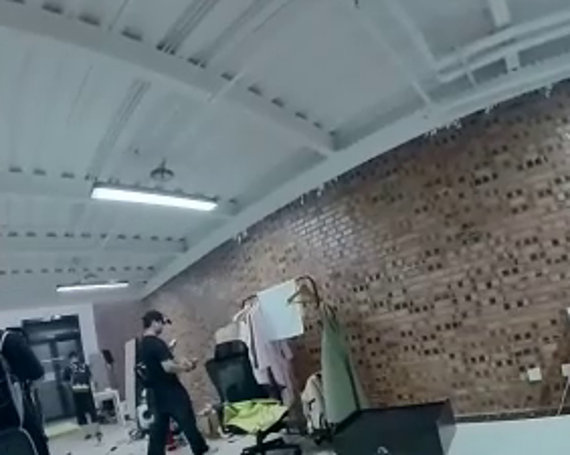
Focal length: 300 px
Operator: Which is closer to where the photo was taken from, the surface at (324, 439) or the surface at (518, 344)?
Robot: surface at (518, 344)
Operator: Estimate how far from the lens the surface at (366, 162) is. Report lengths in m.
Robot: 2.71
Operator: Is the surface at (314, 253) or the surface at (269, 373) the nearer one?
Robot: surface at (269, 373)
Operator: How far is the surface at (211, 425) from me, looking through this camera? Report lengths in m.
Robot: 3.41
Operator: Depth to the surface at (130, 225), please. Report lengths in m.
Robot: 4.28
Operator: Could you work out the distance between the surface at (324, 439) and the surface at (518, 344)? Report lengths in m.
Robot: 1.85
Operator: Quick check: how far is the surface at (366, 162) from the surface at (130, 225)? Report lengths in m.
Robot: 3.22
